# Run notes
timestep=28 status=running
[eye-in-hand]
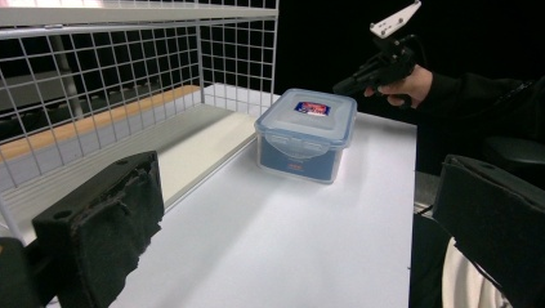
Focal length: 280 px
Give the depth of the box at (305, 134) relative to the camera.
35.3 centimetres

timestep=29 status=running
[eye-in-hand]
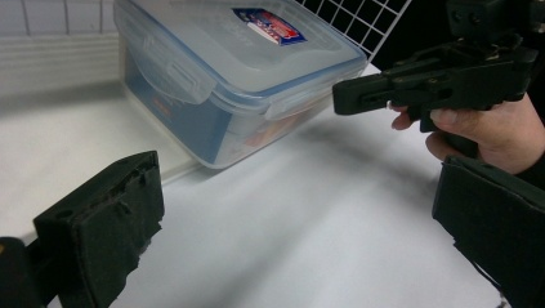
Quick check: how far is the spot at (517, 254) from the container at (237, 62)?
15.2 centimetres

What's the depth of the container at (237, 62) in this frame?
16.9 centimetres

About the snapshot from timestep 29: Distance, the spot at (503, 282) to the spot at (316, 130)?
23.9 centimetres

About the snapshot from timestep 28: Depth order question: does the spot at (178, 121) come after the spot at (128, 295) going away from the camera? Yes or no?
yes

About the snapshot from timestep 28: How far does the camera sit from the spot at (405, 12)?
43.2 centimetres

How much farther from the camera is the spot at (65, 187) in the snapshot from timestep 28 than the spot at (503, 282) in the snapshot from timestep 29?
24.4 centimetres

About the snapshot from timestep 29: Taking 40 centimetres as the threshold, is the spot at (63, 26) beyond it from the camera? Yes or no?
no

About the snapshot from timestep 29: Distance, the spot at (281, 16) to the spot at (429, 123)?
15.1 centimetres

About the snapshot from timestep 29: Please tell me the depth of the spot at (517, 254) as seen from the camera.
6.5 centimetres

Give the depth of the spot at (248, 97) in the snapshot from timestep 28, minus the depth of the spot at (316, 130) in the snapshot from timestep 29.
37.5 centimetres

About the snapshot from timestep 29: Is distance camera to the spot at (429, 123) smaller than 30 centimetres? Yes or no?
yes

